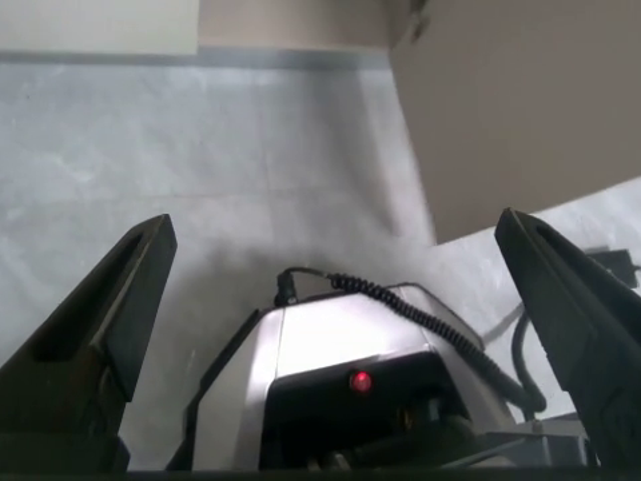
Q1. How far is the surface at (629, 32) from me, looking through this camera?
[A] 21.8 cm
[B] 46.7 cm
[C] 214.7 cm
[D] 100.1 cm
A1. B

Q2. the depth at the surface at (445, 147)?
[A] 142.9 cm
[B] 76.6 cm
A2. B

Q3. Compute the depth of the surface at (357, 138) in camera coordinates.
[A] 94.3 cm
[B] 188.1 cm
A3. A

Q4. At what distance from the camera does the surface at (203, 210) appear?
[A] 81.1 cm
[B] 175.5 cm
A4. A

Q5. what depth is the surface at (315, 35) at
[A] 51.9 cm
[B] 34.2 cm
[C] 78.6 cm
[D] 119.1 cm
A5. C

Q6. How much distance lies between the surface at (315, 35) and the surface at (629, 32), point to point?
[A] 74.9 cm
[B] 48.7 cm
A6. B

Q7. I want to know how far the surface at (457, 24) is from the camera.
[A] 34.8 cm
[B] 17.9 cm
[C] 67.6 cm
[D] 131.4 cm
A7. C

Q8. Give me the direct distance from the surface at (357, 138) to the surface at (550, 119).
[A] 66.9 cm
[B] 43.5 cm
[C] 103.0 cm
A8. B

